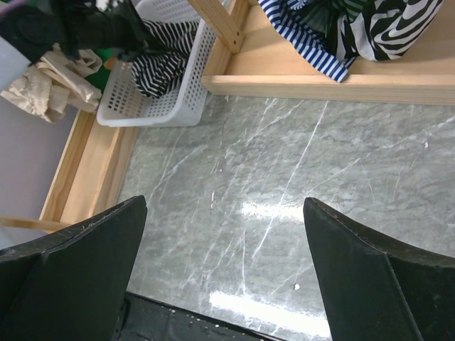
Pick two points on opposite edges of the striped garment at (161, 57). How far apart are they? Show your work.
Physical size ≈ 17.0 cm
Edge pixels: (151, 96), (170, 23)
Size in pixels = √((170 − 151)² + (96 − 23)²) = 75 px
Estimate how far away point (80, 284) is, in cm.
8.8
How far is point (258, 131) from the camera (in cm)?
51.8
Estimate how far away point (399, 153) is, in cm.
38.3
